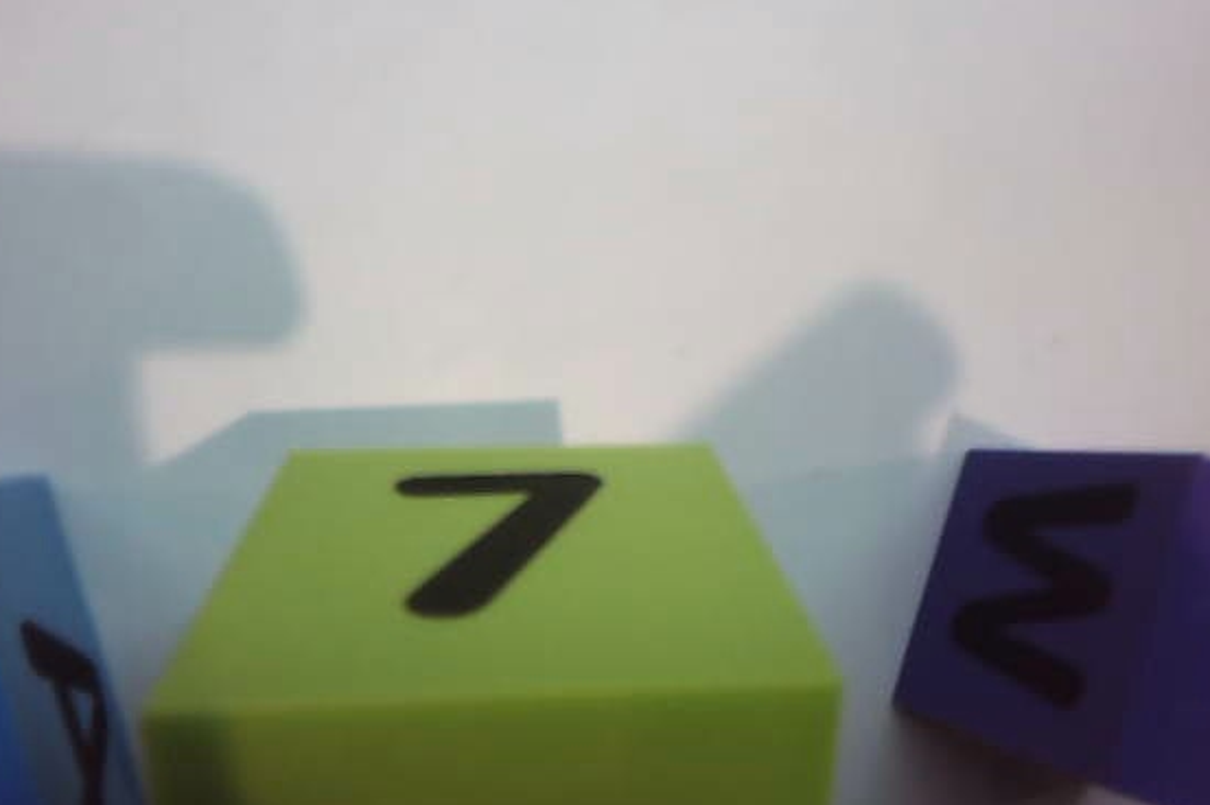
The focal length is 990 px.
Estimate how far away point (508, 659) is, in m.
0.074
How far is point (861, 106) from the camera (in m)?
0.186
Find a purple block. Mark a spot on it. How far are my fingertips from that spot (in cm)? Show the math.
Where the fingertips would meet: pixel (518, 796), depth ≈ 9.5 cm
Purple block: pixel (1106, 631), depth ≈ 14.6 cm
Forward = object depth - fingertip depth = 14.6 - 9.5 = 5.1 cm
Right of the fingertips ≈ 8.1 cm
Down from the fingertips ≈ -0.4 cm
Straight-line distance = √(forward² + right² + down²) = √(5.1² + 8.1² + (-0.4)²) = 9.6 cm
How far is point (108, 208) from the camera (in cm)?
14.3
